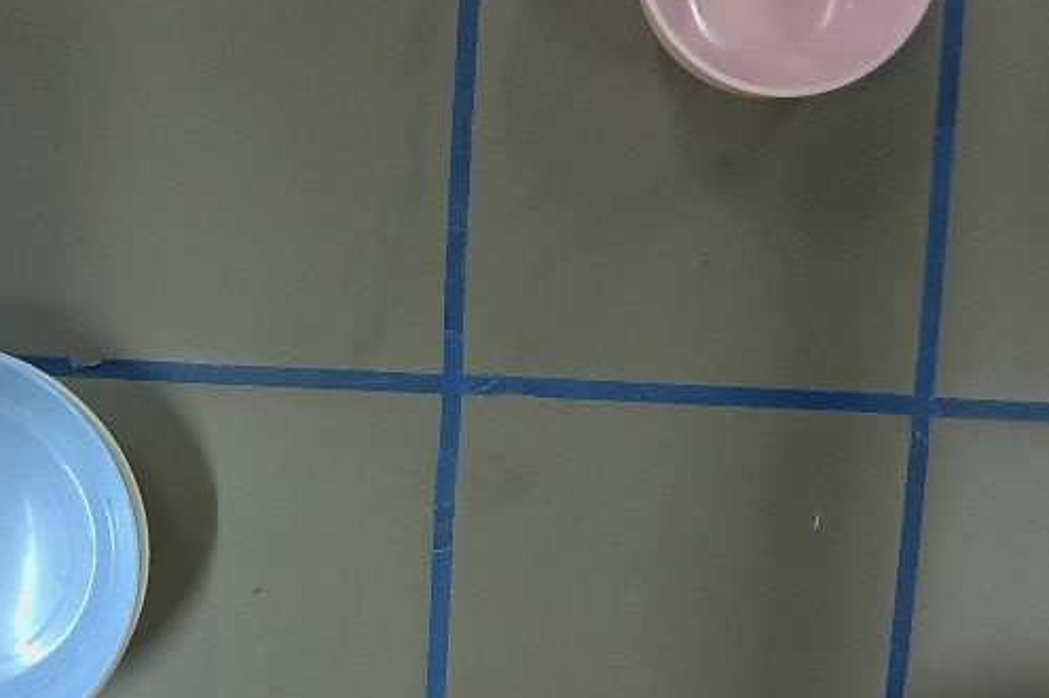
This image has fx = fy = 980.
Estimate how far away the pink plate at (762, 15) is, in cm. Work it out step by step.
Actual size ≈ 12.4 cm
Edges: (648, 19), (921, 19)
Apparent size = 921 − 648 = 273 px
Distance = focal length × actual size ÷ apparent size = 980 × 12.4 ÷ 273 = 44.5 cm
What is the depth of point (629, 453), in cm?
49.7
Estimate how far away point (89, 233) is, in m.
0.489
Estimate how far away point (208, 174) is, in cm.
48.7
